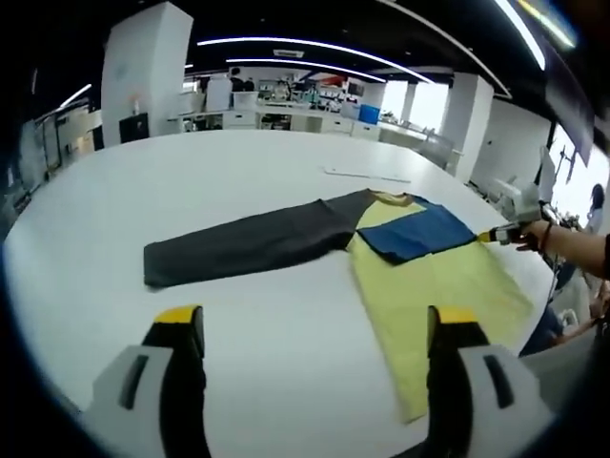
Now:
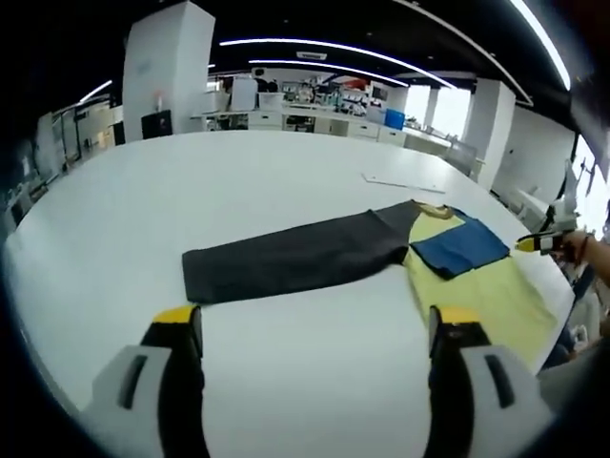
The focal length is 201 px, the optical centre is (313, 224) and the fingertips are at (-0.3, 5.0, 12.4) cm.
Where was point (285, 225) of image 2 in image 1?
[237, 217]
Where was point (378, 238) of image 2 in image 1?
[324, 225]
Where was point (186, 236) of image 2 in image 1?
[149, 230]
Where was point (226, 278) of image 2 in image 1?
[178, 264]
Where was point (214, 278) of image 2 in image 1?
[169, 265]
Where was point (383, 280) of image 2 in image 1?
[325, 264]
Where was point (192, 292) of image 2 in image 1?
[149, 277]
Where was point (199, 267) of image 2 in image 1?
[157, 257]
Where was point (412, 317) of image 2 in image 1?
[351, 299]
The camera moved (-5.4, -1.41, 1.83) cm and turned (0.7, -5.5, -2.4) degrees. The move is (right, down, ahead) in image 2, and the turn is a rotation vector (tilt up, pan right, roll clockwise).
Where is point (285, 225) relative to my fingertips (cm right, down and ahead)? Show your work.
Match in image 1: (237, 217)
Lens distortion: too large to triangulate
Depth ≈ 31.0 cm
Right of the camera = (x − centre x) × depth ÷ focal length = (285 − 313) × 31.0 ÷ 201 = -4.3 cm
Down from the camera = (y − centre y) × depth ÷ focal length = (225 − 224) × 31.0 ÷ 201 = 0.2 cm
From the fingertips = (right, down, depth) − fingertips = (-4.3, 0.2, 31.0) − (-0.3, 5.0, 12.4) = (-4.0, -4.8, 18.6) cm
Between the fingers? no
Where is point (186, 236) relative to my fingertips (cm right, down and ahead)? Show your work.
Match in image 1: (149, 230)
Lens distortion: too large to triangulate
Depth ≈ 26.0 cm
Right of the camera ≈ -19.3 cm
Down from the camera ≈ 1.7 cm
From the fingertips = (right, down, depth) − fingertips = (-19.3, 1.7, 26.0) − (-0.3, 5.0, 12.4) = (-19.0, -3.3, 13.6) cm
Between the fingers? no
